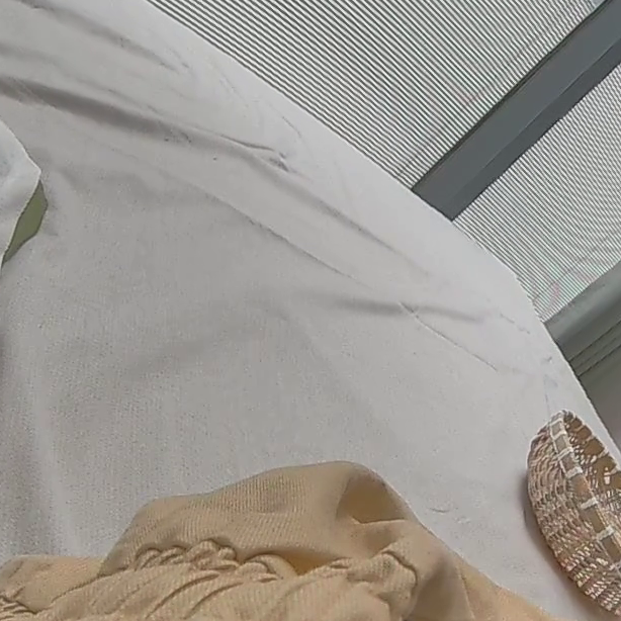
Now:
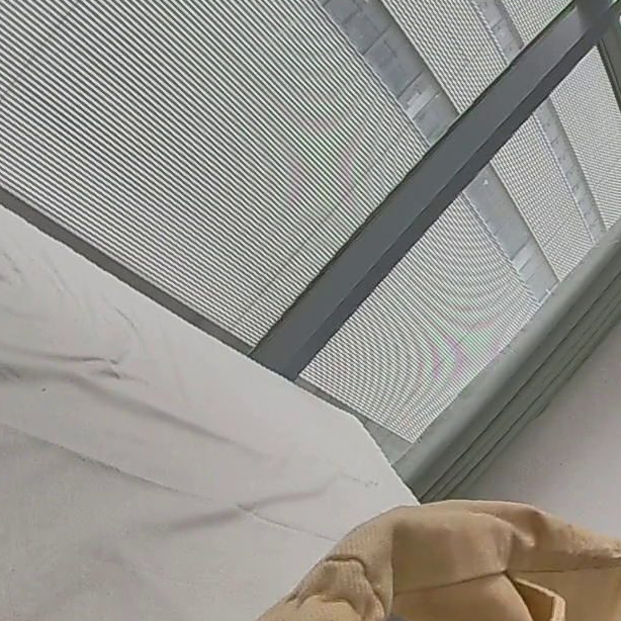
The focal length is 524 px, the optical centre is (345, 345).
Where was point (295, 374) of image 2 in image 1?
[449, 218]
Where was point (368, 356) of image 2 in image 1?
[531, 206]
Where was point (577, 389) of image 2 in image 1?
out of view
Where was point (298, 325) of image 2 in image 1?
[463, 163]
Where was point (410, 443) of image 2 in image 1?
[557, 308]
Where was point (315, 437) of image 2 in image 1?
[472, 273]
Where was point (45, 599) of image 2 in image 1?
[206, 333]
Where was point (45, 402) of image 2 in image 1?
[215, 169]
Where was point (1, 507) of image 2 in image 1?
[168, 244]
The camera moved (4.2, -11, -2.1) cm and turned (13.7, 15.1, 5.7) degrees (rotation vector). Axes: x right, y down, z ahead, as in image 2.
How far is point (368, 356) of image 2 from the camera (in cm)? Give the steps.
In image 1: (531, 206)
Lens distortion: too large to triangulate
Depth: about 171.9 cm
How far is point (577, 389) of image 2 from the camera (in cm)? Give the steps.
In image 1: out of view, so can't triangulate
Depth: about 212.0 cm
